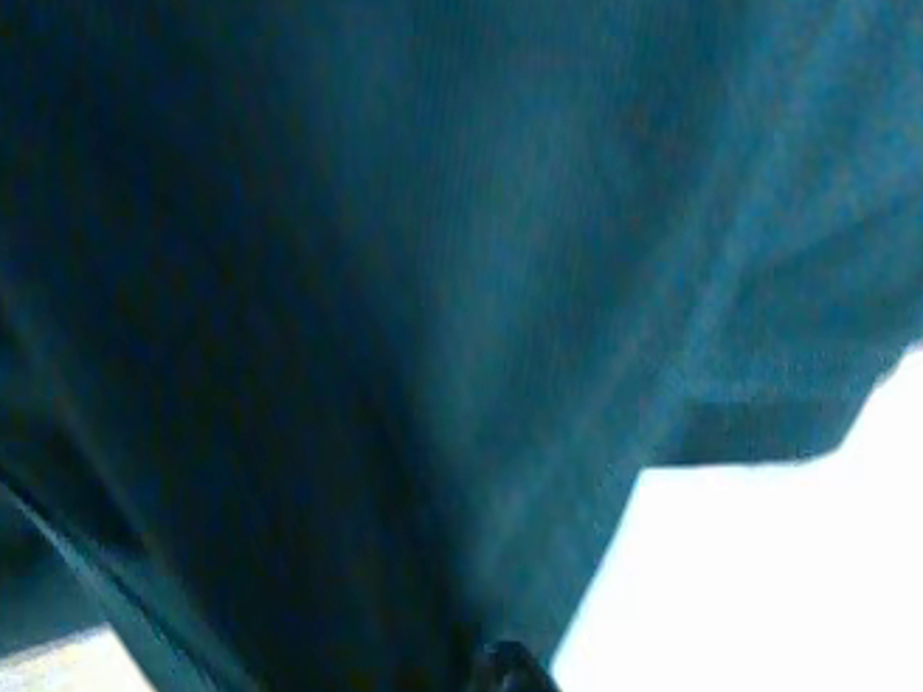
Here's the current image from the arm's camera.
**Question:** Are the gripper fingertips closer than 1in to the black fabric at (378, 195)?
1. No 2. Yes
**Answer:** 1

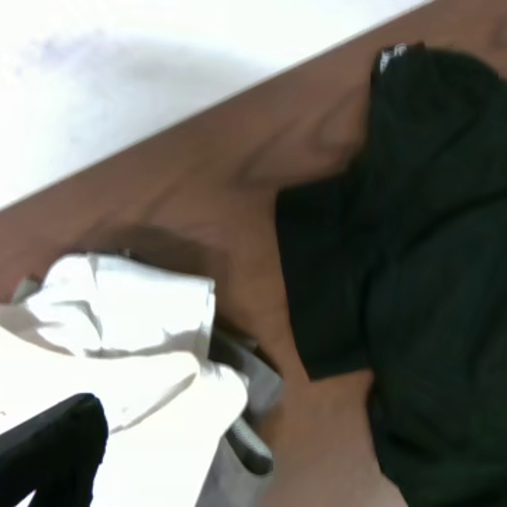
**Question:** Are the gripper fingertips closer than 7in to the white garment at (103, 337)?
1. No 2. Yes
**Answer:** 1

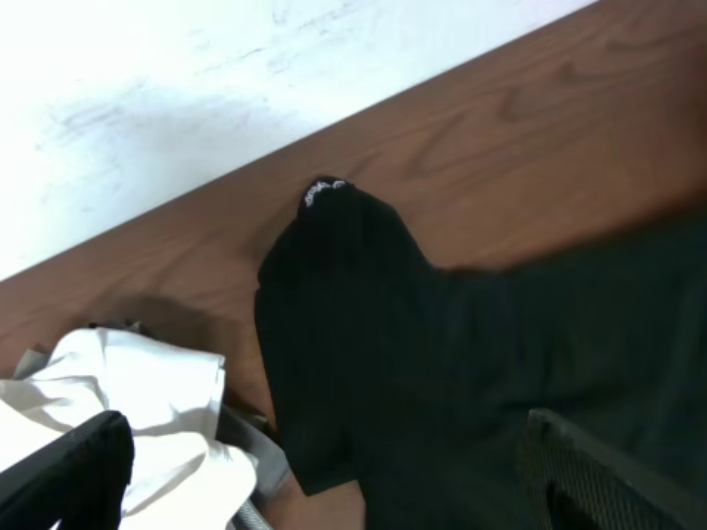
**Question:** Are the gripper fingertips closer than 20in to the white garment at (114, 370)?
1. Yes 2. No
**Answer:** 1

